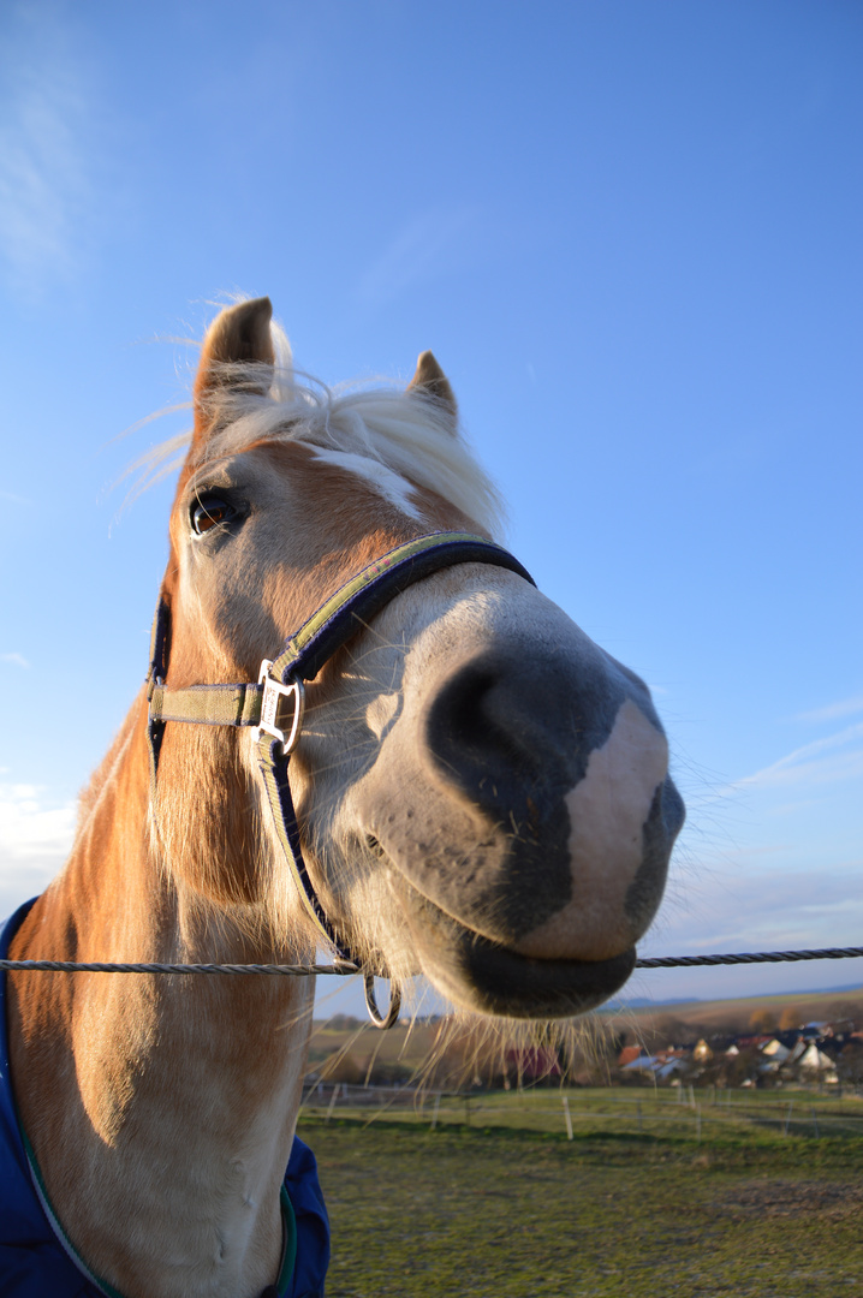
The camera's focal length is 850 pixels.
Operator: Between the halter buckle @ <277, 704> and the halter @ <287, 696>, what's the distance?
Robot: 1.0 cm
Operator: Could you work out the distance between the spot at <63, 1020> and the spot at <22, 1096>?
Robot: 6.1 cm
Operator: what is distance of the halter to the camera
Robot: 50.9 cm
Operator: Judging from the image, how far is the spot at <79, 1085> from the spot at <140, 1040>?
Robot: 7.0 cm
Operator: Where along the depth axis is the halter buckle @ <277, 704>, counting from the camera?
Robot: 51.3 cm
Operator: Please tell me the depth of the spot at <140, 1040> as seen from the camera.
Robot: 63.8 cm
Operator: Need depth of the spot at <22, 1096> from the camera.
Robot: 67.9 cm
